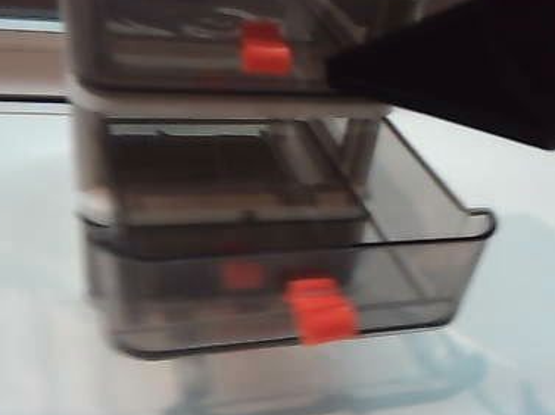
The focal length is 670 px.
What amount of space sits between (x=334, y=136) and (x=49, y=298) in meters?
0.152

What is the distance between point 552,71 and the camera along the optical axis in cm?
19.7

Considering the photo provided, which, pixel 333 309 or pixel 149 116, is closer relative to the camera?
pixel 333 309

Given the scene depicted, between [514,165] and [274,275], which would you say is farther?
[514,165]

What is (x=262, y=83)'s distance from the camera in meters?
0.253

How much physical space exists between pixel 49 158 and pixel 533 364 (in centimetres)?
30.4

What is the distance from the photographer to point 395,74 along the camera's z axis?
227 mm

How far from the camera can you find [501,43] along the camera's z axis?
20.3 cm

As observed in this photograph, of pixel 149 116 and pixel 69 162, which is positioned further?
pixel 69 162

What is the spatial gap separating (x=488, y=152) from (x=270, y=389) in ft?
1.009

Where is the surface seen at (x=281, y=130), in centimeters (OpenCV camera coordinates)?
(0.2, -3.6, 32.1)

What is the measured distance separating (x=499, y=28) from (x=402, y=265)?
0.252 feet

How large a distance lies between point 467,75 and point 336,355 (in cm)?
14.5

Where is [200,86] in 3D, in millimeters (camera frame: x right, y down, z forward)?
(-28, -44, 247)

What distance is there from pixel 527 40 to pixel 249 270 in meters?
0.104

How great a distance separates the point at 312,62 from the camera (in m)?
0.255

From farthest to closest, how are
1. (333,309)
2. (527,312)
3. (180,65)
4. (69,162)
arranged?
(69,162), (527,312), (180,65), (333,309)

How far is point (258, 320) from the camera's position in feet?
0.699

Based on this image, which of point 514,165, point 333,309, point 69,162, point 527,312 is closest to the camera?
point 333,309

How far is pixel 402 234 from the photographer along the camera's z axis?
26.5cm

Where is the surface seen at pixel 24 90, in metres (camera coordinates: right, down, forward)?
(-0.184, -0.085, 0.496)

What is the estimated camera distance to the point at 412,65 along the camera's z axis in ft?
0.733

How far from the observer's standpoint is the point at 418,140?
0.516 m
